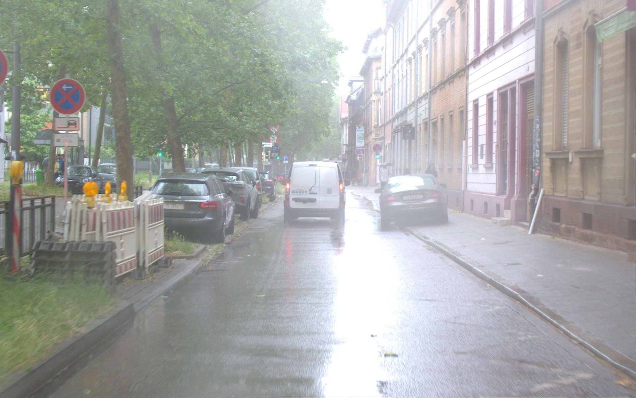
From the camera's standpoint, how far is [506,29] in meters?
30.9

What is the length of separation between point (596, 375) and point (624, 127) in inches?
407

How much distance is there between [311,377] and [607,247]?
454 inches

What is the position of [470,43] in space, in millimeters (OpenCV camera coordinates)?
(5257, -5100, 38563)

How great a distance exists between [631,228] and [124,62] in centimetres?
935

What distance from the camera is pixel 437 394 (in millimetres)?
7996

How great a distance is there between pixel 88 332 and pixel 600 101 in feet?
42.8

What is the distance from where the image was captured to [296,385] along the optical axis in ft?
26.8

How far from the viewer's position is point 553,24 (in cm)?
2411

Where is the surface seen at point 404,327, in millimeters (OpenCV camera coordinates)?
(878, 1303, 11227)

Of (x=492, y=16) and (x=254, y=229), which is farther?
(x=492, y=16)

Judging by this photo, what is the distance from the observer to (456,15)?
42392 mm

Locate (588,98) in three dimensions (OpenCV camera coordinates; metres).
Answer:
(5.05, -1.78, 21.05)

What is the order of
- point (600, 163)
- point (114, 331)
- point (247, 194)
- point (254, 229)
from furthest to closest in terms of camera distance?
1. point (247, 194)
2. point (254, 229)
3. point (600, 163)
4. point (114, 331)

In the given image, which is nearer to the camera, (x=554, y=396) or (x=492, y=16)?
(x=554, y=396)

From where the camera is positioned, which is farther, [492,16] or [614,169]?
[492,16]

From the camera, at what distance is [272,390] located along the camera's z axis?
8067mm

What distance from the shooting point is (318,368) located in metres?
8.81

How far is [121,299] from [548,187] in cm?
1412

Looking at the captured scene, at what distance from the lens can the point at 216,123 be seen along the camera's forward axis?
32333 mm

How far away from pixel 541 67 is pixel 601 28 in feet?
17.1

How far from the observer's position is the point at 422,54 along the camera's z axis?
57828 millimetres

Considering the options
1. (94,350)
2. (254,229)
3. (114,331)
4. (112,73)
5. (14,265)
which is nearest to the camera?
(94,350)
